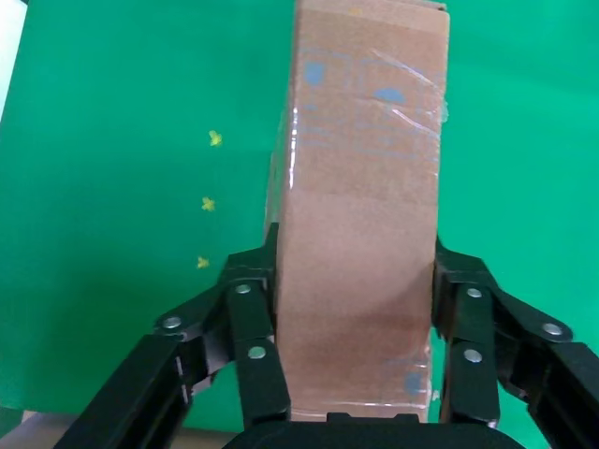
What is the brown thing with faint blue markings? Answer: A cardboard box
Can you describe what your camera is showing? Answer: A black gripper is around a tall brown cardboard box with clear tape on it, above a green surface with a few small yellow marks.
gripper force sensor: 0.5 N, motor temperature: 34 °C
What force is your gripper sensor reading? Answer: 0.5 N
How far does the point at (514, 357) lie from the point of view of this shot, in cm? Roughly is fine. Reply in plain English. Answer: From the viewpoint of this photo, the point at (514, 357) is 10 centimeters away.
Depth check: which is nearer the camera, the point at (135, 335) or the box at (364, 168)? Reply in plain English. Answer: Of the box at (364, 168) and the point at (135, 335), the one nearer the lens is the box at (364, 168).
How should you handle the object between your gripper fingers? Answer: Grip firmly without crushing its sides
